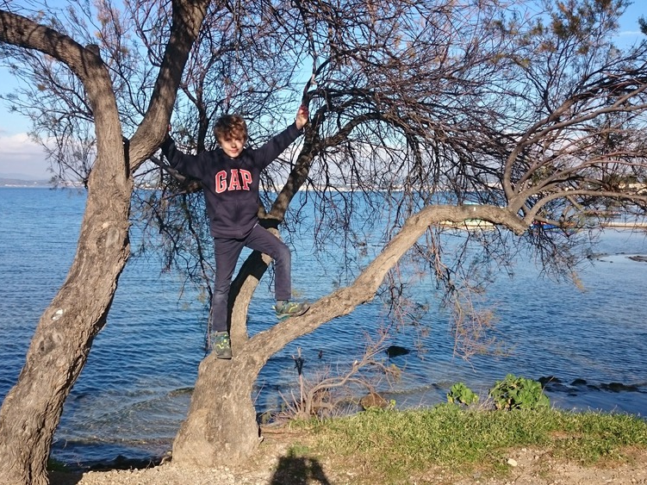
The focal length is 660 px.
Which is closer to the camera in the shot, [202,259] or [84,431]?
[202,259]

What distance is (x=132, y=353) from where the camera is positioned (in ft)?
59.3

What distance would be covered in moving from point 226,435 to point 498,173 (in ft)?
13.8

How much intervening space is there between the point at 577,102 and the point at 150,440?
391 inches

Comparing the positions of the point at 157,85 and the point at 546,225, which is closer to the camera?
the point at 157,85

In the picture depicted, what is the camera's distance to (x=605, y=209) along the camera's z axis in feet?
23.9

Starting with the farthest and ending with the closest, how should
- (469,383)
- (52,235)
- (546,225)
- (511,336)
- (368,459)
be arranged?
(52,235) > (511,336) > (469,383) > (546,225) > (368,459)

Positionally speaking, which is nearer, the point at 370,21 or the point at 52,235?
the point at 370,21

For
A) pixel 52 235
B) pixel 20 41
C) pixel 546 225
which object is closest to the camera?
pixel 20 41

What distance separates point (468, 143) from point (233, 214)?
269 cm

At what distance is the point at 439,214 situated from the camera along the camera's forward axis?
6.66m

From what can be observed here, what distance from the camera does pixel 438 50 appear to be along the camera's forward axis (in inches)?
260

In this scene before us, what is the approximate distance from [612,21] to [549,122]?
4.27 ft

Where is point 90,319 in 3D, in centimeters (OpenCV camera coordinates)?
(-181, 60, 511)

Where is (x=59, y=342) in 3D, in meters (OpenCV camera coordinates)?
(-2.01, 0.76, 4.98)

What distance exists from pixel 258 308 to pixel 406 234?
574 inches

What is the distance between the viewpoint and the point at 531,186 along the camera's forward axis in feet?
23.6

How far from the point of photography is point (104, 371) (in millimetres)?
16770

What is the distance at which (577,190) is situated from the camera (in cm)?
656

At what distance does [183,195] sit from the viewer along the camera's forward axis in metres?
8.30

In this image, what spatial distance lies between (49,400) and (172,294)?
20835mm

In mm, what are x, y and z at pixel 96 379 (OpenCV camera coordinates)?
(-5639, 3396, 16268)

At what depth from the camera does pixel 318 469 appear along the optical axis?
5.99 m
